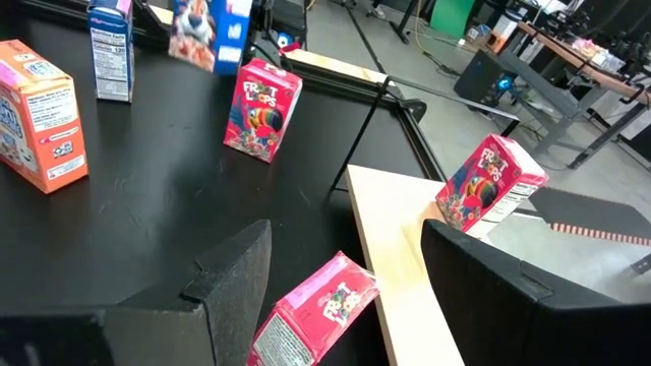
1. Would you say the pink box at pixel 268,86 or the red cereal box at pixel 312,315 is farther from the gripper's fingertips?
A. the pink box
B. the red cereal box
A
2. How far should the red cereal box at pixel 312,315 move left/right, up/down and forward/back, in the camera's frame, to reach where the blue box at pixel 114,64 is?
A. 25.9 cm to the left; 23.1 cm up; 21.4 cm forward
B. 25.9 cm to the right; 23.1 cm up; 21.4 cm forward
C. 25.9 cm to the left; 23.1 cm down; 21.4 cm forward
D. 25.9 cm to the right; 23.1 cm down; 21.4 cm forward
A
